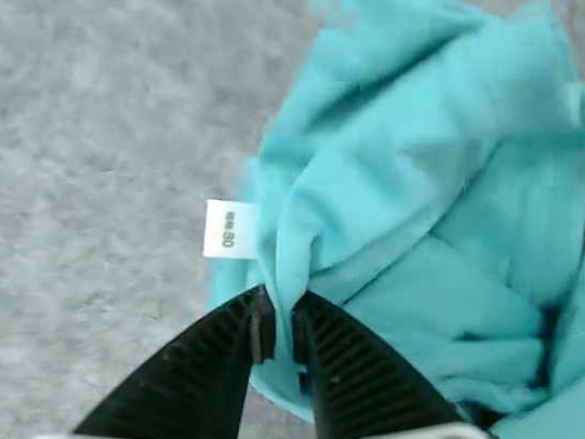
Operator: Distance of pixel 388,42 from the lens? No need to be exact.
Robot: 5 inches.
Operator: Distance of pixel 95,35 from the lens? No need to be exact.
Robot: 6 inches.
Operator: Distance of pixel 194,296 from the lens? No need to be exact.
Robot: 7 inches.
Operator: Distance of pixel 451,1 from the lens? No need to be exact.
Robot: 5 inches.
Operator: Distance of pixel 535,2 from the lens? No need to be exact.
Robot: 6 inches.
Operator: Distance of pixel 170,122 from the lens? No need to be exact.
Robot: 6 inches.
